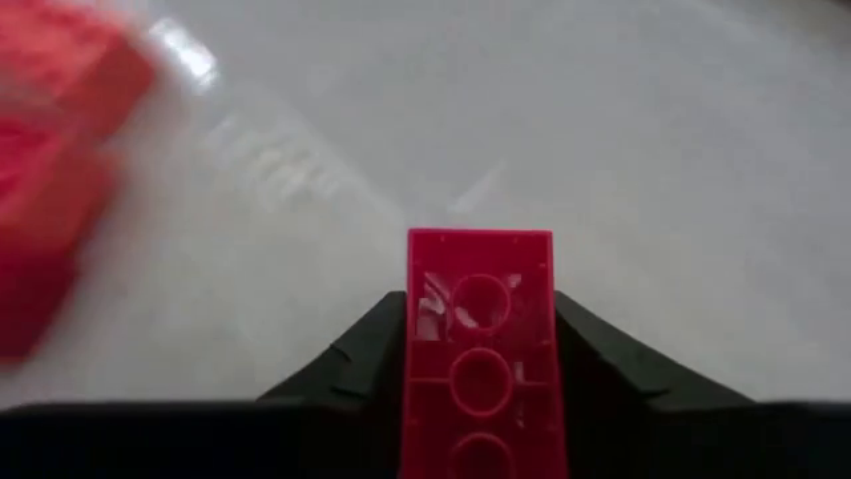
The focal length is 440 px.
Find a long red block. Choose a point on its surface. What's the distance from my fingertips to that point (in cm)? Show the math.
Where the fingertips would meet: pixel (466, 315), depth ≈ 10.9 cm
Long red block: pixel (483, 425), depth ≈ 7.7 cm
Forward = object depth - fingertip depth = 7.7 - 10.9 = -3.2 cm
Right of the fingertips ≈ 0.0 cm
Down from the fingertips ≈ 1.4 cm
Distance = √(forward² + right² + down²) = √((-3.2)² + 0.0² + 1.4²) = 3.5 cm
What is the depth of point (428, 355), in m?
0.081
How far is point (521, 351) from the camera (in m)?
0.081
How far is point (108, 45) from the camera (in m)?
0.126
